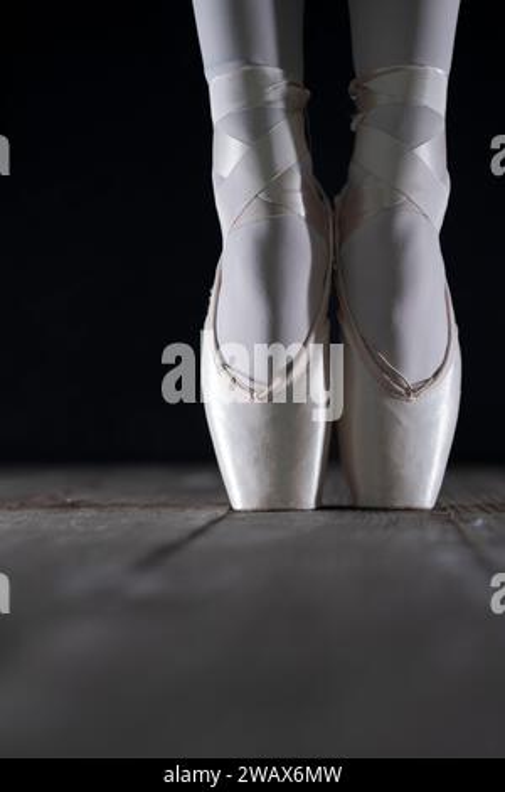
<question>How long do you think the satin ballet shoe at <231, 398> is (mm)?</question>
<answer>251mm</answer>
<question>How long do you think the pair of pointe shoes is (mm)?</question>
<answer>244mm</answer>
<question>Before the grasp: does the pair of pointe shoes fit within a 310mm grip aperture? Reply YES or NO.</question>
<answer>YES</answer>
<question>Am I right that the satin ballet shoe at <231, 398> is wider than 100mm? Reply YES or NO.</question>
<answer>NO</answer>
